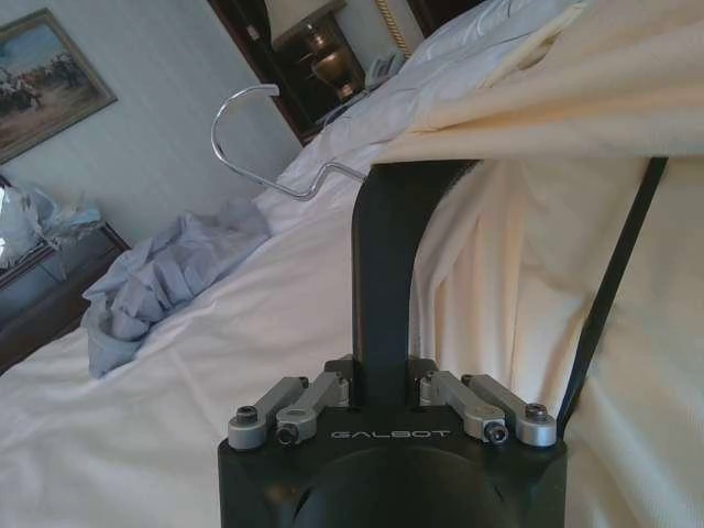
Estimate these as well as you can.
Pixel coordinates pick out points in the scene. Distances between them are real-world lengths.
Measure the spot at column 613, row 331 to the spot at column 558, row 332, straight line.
~2.5 cm
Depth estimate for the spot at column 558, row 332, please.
~22.7 cm
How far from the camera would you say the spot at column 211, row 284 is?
~80.3 cm
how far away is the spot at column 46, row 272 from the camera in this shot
~226.7 cm
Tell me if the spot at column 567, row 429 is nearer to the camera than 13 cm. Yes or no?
no
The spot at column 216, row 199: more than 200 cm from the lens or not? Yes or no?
yes
